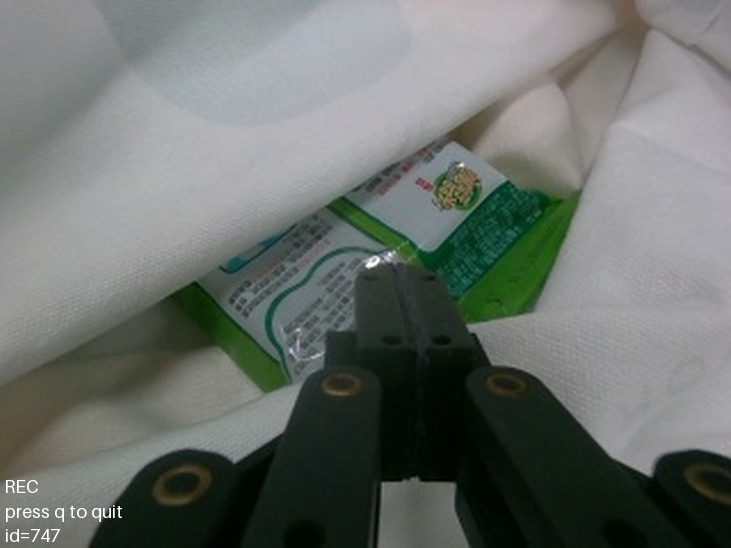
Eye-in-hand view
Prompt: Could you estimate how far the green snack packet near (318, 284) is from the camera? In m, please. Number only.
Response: 0.137

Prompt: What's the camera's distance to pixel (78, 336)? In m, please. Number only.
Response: 0.111

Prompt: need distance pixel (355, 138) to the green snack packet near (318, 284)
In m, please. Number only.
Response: 0.043

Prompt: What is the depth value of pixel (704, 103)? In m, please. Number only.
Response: 0.170

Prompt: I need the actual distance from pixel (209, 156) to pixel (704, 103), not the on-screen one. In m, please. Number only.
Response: 0.163

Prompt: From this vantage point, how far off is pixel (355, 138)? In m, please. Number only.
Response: 0.141

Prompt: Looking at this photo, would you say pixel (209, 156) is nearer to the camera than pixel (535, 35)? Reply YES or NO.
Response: YES

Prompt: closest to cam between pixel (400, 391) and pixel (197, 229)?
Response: pixel (400, 391)

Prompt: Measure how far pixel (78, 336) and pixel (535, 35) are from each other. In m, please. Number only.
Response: 0.173

